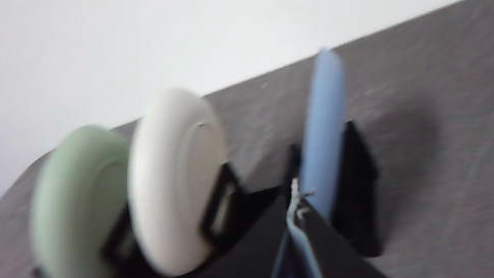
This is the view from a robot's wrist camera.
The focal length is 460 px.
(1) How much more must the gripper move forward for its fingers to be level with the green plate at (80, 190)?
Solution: Projected onto the approach axis, the distance from the fingertips to the green plate at (80, 190) comes to 31.2 cm.
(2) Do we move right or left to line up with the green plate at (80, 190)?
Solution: With the gripper as reference, the green plate at (80, 190) sits to the left.
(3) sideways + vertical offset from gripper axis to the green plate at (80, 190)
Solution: To line the gripper up with the green plate at (80, 190) in its own frame, it should move 22.4 cm to the left and 17.3 cm down.
